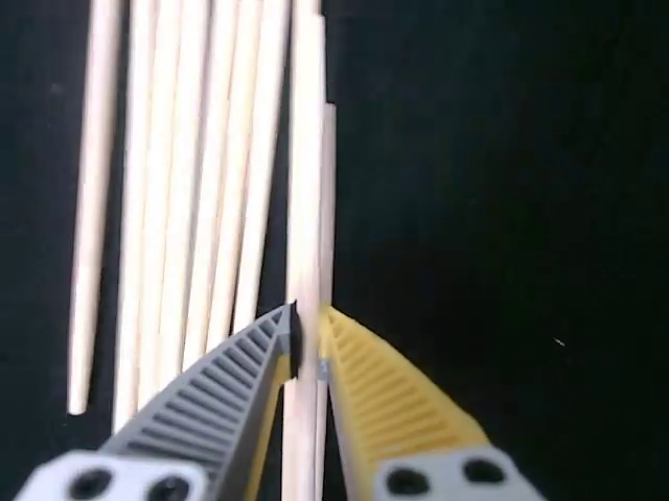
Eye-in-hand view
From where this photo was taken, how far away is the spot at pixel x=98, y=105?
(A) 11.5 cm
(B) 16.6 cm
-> (A) 11.5 cm
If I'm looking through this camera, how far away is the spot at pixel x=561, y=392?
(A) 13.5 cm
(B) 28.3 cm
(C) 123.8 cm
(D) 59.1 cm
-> (A) 13.5 cm
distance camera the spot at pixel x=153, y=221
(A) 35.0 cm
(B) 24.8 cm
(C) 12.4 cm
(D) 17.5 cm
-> (C) 12.4 cm
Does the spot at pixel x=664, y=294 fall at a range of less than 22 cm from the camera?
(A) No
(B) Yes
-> (B) Yes
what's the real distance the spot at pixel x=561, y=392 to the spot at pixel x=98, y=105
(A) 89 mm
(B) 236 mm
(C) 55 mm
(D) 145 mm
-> (D) 145 mm
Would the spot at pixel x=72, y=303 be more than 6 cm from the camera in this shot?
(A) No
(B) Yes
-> (B) Yes
